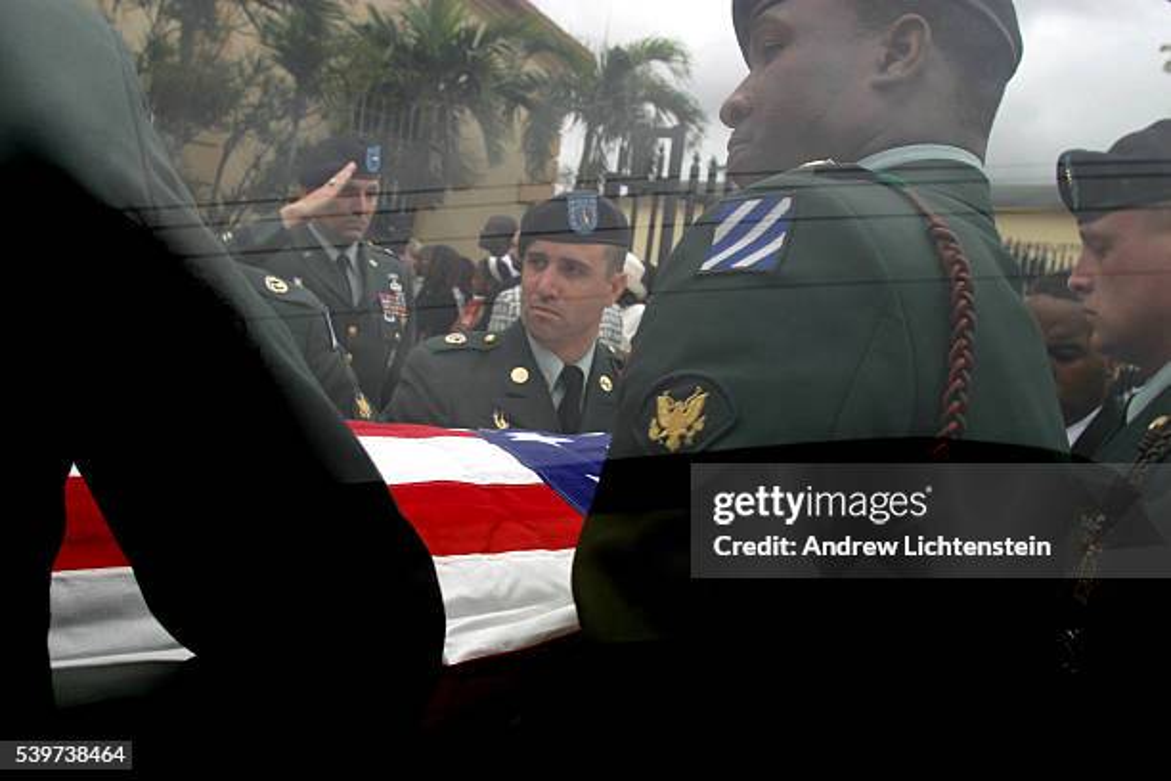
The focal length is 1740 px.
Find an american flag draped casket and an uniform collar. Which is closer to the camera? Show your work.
American flag draped casket: at (444, 500), depth ~ 197.7 cm
Uniform collar: at (921, 156), depth ~ 159.4 cm
Compare the depths: 159.4 < 197.7
Answer: uniform collar
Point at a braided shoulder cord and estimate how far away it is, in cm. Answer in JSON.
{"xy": [957, 324], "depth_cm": 155.9}
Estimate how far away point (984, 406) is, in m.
1.565
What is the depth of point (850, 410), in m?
1.541
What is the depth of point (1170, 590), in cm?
158.7
